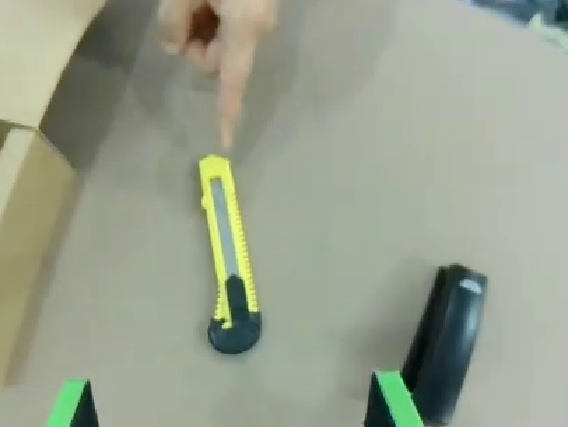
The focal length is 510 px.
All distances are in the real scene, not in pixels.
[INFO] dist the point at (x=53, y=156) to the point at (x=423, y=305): 29 centimeters
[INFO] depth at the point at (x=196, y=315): 36 centimeters
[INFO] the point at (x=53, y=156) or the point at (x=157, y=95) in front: The point at (x=53, y=156)
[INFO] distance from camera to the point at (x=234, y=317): 34 centimeters
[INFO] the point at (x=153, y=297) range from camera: 36 centimeters
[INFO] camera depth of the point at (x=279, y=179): 38 centimeters
